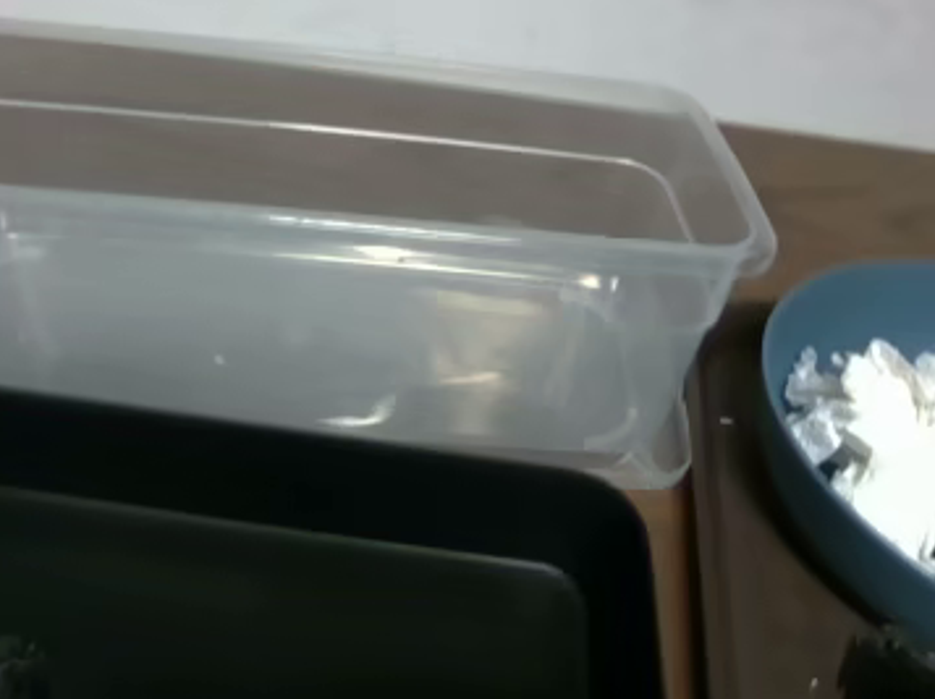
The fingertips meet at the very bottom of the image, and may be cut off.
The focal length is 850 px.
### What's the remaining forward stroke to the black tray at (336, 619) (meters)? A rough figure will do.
About 0.14 m, forward only.

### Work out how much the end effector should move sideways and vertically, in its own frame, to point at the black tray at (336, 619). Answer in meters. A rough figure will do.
Go 0.03 m left and 0.12 m down.

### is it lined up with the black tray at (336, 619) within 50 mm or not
No.

